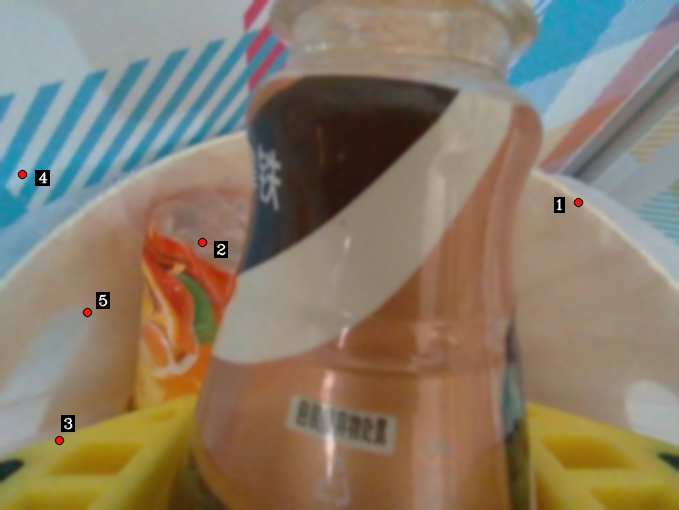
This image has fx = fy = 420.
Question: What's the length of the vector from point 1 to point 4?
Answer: 8.0 inches.

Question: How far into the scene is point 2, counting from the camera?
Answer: 6.0 inches.

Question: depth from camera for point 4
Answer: 5.2 inches.

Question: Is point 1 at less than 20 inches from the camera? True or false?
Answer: True.

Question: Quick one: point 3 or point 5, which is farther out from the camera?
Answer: Point 5.

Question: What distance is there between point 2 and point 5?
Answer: 1.9 inches.

